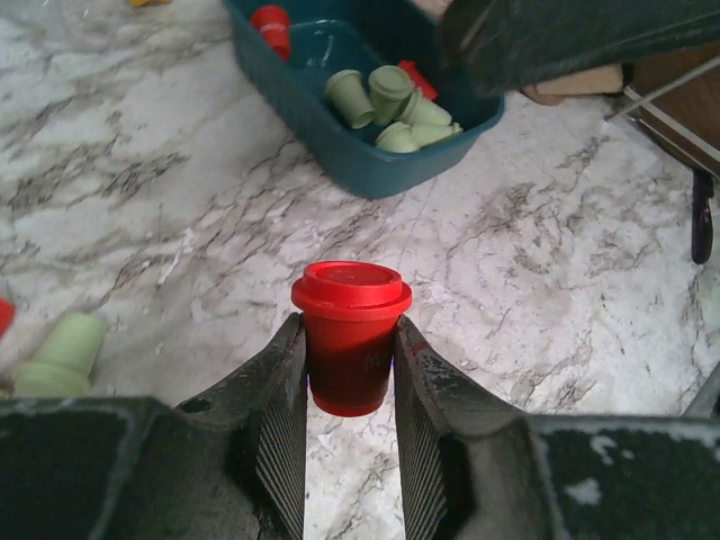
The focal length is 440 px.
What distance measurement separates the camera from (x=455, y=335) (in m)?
0.318

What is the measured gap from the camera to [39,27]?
0.375m

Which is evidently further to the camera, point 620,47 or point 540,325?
point 540,325

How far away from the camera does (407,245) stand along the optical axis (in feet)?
1.140

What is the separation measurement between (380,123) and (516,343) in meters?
0.223

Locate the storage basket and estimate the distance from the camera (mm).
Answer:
(336, 158), 333 mm

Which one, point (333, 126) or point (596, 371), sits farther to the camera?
point (596, 371)

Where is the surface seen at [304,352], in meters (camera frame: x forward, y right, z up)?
(0.120, -0.015, -0.022)

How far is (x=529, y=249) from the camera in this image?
14.72 inches

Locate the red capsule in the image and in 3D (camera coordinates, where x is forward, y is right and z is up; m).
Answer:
(350,338), at (0.124, -0.003, -0.019)

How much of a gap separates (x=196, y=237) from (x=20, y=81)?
7.85 inches

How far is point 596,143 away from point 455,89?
18.1 centimetres

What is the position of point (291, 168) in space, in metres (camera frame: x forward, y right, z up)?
(0.360, -0.055, 0.085)

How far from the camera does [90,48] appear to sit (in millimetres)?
376

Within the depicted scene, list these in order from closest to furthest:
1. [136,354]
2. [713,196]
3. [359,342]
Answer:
[359,342], [136,354], [713,196]

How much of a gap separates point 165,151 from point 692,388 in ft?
1.480

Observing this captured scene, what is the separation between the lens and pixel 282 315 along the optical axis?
0.297 m

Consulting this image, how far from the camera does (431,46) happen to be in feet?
1.319

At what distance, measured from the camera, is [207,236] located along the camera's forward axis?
1.027ft
